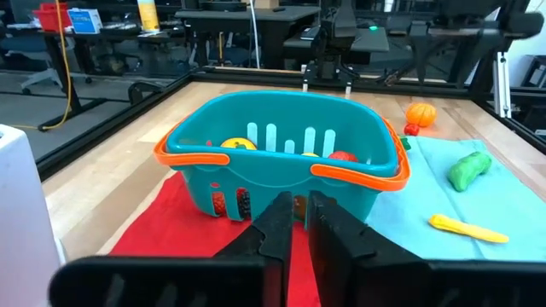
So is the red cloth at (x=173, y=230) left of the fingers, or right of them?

Left.

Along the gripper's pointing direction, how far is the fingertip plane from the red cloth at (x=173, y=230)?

About 14.5 cm.

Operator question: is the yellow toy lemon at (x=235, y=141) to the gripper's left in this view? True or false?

True.

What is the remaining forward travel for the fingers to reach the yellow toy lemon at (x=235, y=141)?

About 24.5 cm.

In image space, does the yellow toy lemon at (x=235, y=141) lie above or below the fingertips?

Above.

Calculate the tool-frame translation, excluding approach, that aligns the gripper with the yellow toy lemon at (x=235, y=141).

6.2 cm left, 4.7 cm down.

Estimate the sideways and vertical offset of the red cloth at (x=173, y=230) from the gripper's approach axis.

11.6 cm left, 11.4 cm down.

